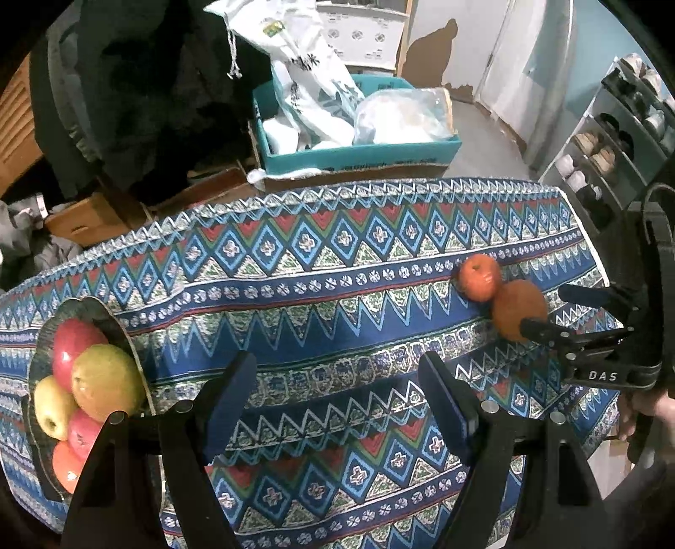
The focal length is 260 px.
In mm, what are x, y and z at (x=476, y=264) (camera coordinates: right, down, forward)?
(135, -20, 221)

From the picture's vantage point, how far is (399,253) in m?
0.253

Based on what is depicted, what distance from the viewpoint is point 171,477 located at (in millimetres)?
41

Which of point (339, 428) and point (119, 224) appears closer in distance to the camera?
point (339, 428)

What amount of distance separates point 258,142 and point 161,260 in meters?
0.260

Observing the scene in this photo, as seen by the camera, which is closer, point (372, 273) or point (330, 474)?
point (330, 474)

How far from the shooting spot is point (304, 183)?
1.226 ft

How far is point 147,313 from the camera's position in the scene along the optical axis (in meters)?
0.203

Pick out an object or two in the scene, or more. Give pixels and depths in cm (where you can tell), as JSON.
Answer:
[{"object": "shoe rack", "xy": [612, 139]}, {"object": "dark glass bowl", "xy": [114, 321]}, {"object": "oranges", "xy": [519, 309], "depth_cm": 19.8}, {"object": "teal box", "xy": [359, 152], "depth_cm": 34.8}]

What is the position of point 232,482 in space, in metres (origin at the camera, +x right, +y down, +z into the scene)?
(-0.076, 0.144, 0.137)

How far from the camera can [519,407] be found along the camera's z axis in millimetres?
196

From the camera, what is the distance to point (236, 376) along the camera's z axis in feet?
0.296

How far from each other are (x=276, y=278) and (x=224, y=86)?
1.203 ft

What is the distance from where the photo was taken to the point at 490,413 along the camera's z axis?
0.219ft

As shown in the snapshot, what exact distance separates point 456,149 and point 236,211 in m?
0.404

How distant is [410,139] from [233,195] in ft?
1.275

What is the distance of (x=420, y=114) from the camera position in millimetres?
374

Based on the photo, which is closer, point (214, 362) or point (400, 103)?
point (214, 362)
